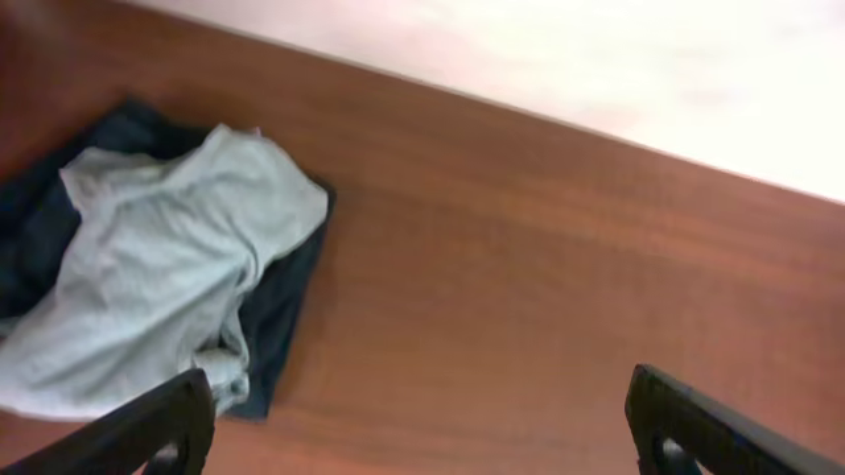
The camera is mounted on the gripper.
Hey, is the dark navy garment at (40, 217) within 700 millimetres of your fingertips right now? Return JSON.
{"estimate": true}
